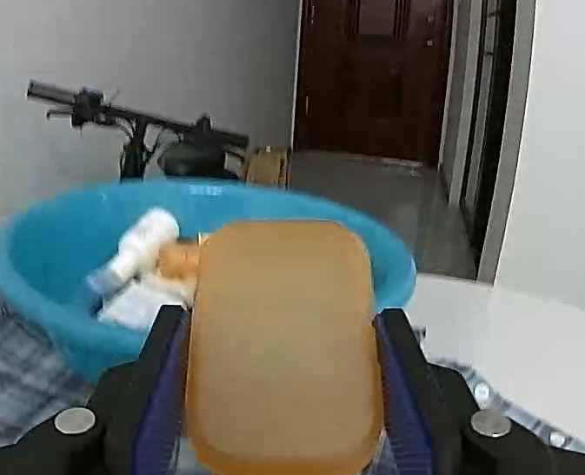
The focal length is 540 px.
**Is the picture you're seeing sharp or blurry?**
Somewhat blurry.

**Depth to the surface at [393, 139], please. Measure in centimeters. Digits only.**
426

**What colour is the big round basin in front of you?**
The basin is blue.

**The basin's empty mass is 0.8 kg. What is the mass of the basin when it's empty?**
The basin's empty mass is 0.8 kg.

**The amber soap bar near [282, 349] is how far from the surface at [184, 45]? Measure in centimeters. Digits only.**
212

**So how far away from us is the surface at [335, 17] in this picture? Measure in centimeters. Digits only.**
401

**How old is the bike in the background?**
I can't tell the bike's age from this photo.

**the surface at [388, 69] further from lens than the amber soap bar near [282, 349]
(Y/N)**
Y

